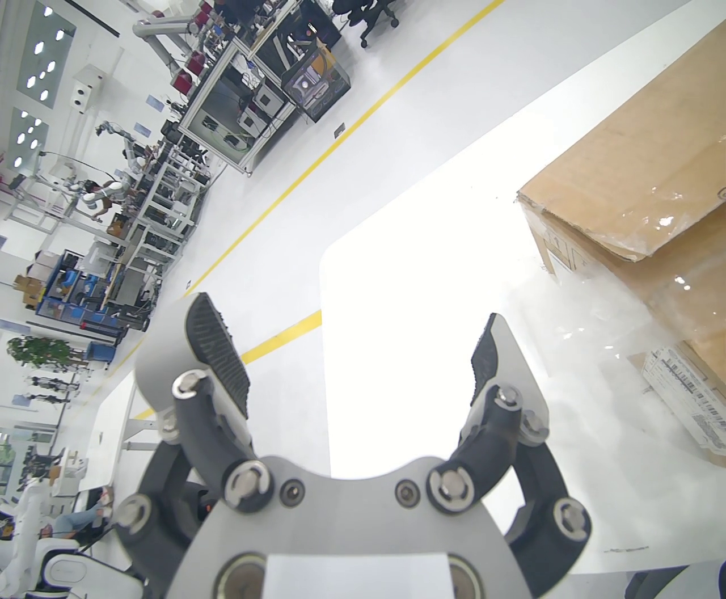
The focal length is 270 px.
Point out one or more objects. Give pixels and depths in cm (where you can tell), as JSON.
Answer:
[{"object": "box", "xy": [640, 170], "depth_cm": 16.3}, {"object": "white shipping label", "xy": [686, 386]}]

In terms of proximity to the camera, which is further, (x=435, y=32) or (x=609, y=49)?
(x=435, y=32)

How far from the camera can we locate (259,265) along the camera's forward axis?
2402 mm

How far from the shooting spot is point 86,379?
5163 mm

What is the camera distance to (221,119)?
2.93m

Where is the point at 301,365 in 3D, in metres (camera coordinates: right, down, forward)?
(-0.299, 0.364, 1.593)

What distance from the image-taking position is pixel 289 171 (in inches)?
106.66

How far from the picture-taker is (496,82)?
1.37 metres

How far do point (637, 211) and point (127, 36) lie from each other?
745.0 cm

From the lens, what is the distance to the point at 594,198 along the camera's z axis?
0.583 feet

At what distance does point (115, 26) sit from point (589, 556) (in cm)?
778.8

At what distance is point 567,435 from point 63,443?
7096mm

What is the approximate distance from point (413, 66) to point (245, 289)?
7.261 feet

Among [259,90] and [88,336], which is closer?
[259,90]

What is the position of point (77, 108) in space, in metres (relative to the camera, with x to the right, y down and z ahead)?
(-5.000, -3.540, 4.387)

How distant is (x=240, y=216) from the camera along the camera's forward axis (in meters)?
3.17

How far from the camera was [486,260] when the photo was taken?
0.40 metres
